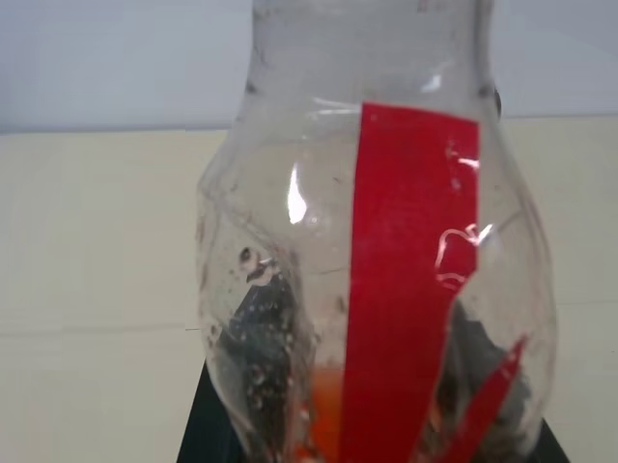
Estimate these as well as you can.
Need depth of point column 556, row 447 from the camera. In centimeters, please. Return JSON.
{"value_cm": 6.1}

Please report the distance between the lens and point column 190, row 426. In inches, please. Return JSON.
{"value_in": 2.6}

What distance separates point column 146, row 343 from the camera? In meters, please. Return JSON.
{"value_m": 0.202}

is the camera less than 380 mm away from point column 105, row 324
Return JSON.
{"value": true}

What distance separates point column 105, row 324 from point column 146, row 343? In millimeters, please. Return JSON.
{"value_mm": 32}

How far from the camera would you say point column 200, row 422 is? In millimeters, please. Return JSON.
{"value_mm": 64}

